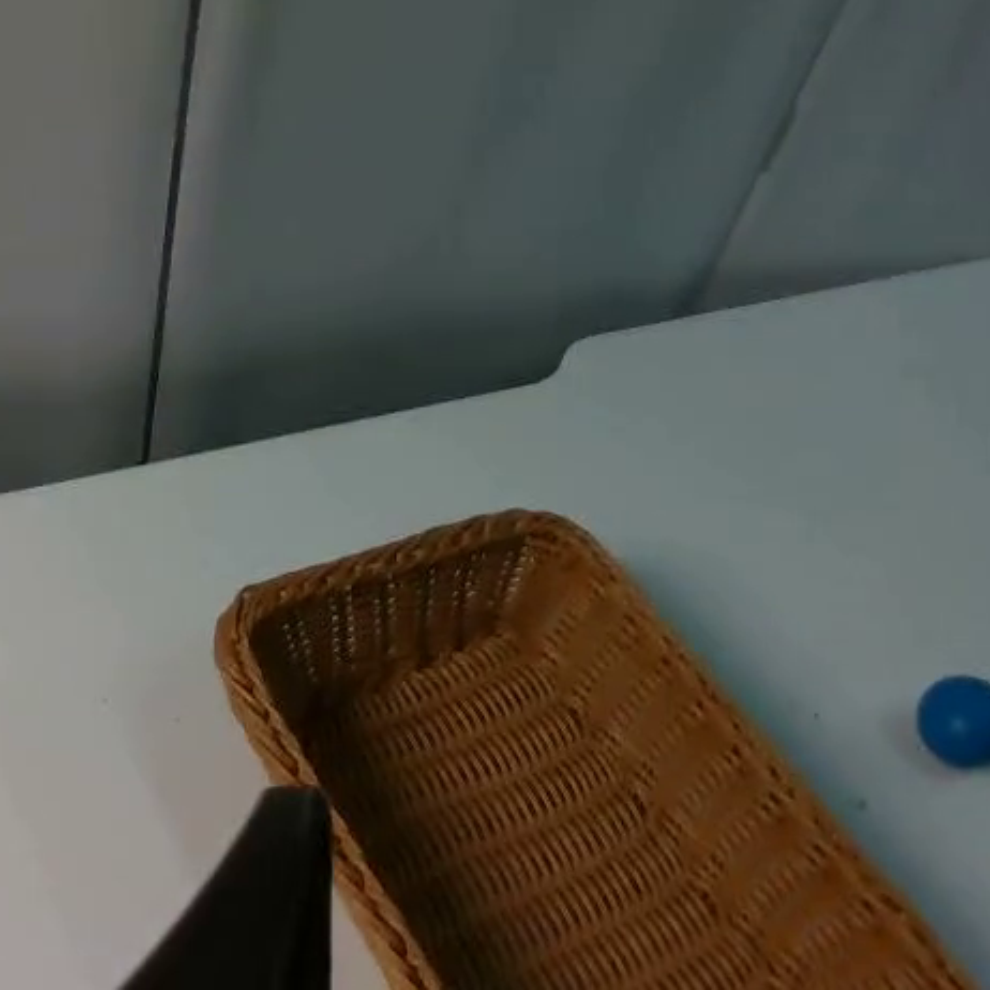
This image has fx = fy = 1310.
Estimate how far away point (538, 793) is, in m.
0.57
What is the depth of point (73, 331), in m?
0.66
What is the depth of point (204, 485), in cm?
68.1
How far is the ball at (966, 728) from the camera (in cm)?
62.7
